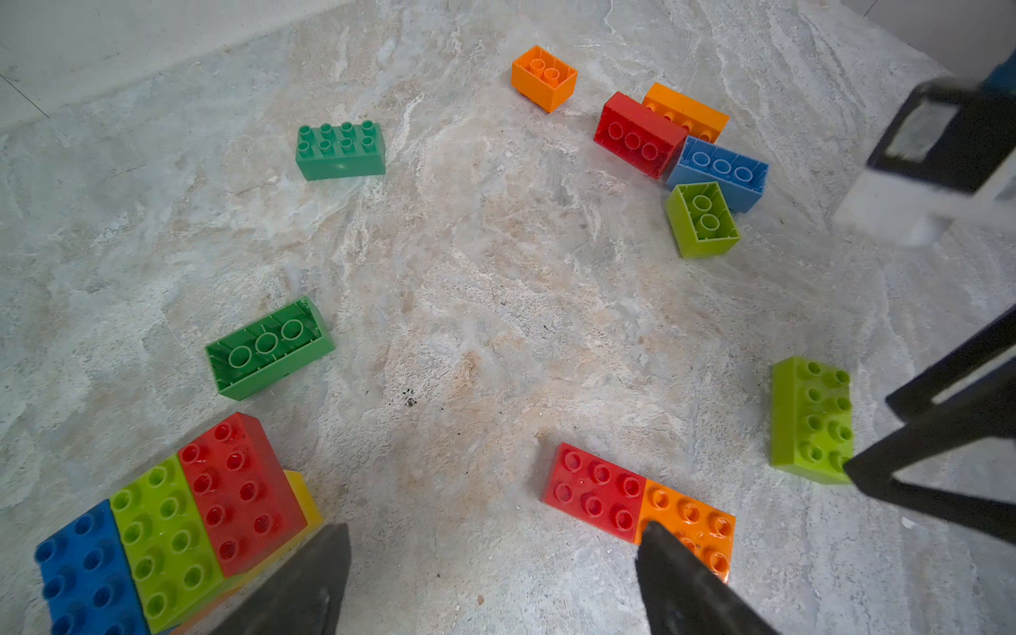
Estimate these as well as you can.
From the camera's angle, does the dark green brick at (339, 152) head right if it's pushed at the lone orange brick at (544, 76)?
yes
Knock the dark green brick at (339, 152) into the lone orange brick at (544, 76): which way does the lone orange brick at (544, 76) go on camera, right or left?
right
